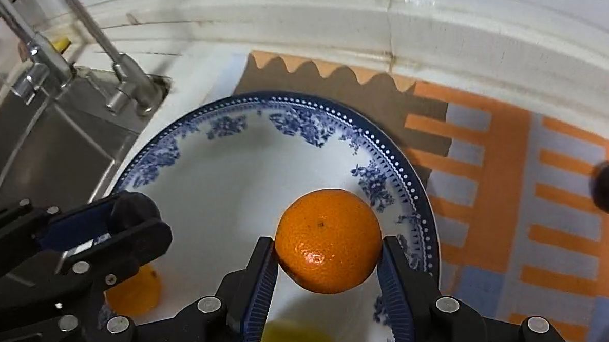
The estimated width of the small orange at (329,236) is 3.8cm.
